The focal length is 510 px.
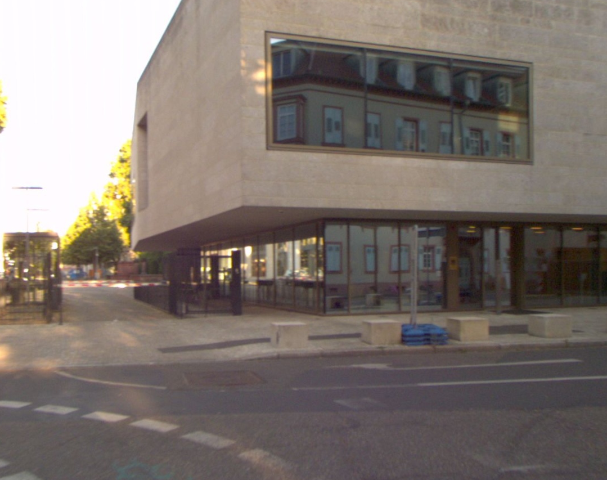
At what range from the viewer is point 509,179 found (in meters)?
15.6

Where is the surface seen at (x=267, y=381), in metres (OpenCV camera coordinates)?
(-0.64, 2.27, 8.13)

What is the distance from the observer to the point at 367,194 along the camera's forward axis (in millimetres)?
13684

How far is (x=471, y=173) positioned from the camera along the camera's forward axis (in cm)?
1507

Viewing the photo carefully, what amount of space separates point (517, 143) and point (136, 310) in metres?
26.5

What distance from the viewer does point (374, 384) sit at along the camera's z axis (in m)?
8.20

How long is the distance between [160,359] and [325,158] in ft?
21.2

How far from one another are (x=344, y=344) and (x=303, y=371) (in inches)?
102

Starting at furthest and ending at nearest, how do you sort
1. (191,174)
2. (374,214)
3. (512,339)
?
1. (191,174)
2. (374,214)
3. (512,339)

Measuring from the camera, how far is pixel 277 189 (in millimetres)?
12538

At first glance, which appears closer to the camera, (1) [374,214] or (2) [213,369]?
(2) [213,369]

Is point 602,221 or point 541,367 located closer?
point 541,367

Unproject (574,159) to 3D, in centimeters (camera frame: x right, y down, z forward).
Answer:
(750, -224, 1664)

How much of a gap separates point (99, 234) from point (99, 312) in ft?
126

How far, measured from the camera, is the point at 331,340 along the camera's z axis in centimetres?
1228

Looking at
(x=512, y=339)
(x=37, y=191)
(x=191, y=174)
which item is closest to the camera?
(x=512, y=339)

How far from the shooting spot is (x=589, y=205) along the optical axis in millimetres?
16800

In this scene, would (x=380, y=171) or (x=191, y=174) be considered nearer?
(x=380, y=171)

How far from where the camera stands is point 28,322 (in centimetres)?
1349

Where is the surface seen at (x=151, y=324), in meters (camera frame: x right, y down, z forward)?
(-4.62, 2.53, 14.63)

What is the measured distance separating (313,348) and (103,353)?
14.8 ft

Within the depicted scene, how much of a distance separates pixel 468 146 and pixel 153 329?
24882mm

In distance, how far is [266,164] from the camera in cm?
1248
